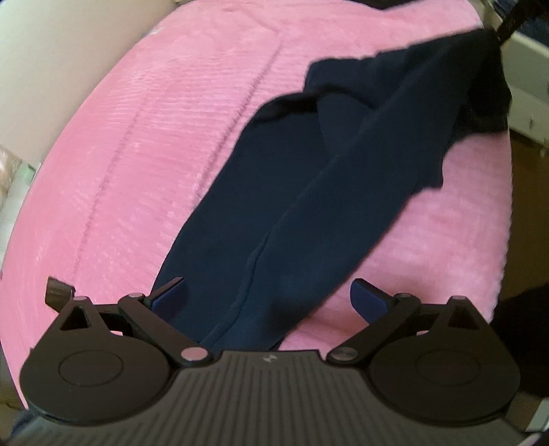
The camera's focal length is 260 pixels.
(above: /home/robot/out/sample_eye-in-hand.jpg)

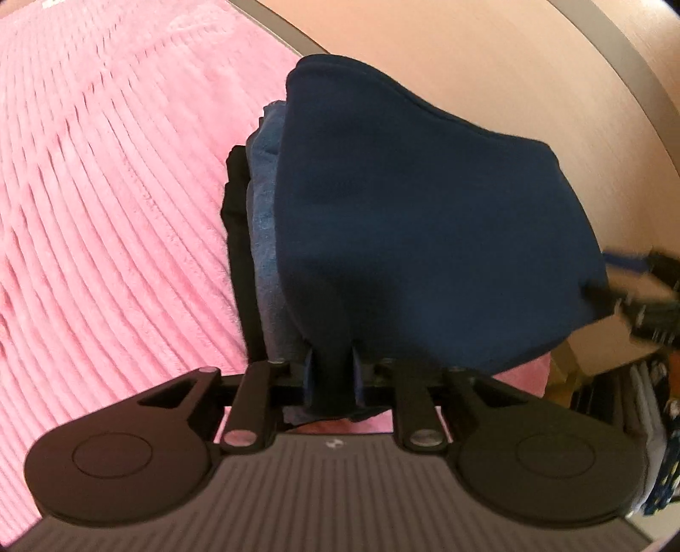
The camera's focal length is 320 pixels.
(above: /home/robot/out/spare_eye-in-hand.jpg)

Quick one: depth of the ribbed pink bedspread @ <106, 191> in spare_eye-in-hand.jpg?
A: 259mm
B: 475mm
A

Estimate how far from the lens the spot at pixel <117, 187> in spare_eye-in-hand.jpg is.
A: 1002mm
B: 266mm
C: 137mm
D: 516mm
B

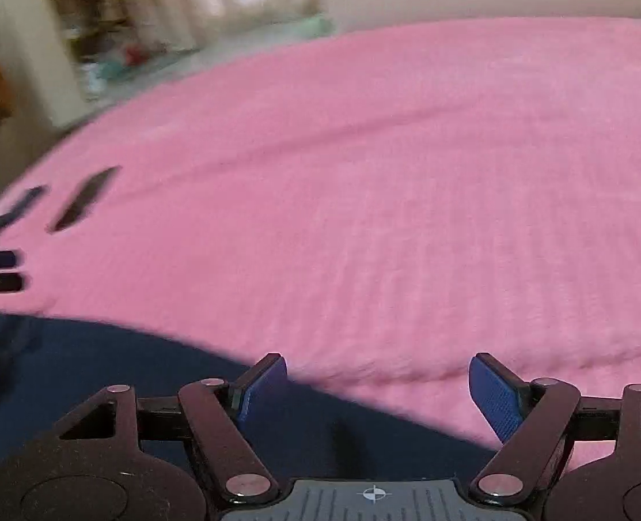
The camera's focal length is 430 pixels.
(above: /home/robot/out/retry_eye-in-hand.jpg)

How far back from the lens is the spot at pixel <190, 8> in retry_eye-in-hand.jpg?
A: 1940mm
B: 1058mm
A

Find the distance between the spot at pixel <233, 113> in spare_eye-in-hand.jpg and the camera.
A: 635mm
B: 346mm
B

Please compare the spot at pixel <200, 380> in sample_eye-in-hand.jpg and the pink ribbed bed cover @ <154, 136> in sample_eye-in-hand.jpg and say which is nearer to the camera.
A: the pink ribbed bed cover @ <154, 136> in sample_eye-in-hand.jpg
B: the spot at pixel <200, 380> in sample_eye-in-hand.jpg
B

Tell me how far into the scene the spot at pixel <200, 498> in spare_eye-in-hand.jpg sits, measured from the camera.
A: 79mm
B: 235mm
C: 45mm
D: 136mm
C

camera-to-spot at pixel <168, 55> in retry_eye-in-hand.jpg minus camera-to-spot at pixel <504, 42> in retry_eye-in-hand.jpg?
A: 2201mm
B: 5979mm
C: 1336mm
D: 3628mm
C

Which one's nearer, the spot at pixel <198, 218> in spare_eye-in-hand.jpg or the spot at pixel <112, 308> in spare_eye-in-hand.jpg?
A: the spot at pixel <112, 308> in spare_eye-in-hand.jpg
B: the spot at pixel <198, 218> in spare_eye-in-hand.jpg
A

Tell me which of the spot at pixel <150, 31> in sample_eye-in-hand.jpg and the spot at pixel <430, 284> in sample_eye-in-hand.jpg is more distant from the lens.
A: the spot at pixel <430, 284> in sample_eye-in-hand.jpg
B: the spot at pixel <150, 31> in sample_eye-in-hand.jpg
B

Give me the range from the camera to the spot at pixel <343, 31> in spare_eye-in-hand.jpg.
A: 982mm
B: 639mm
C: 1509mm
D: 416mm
D

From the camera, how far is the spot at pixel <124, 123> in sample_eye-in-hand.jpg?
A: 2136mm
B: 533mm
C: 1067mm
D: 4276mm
B

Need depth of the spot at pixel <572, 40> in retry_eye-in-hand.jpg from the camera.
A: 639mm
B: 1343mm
A

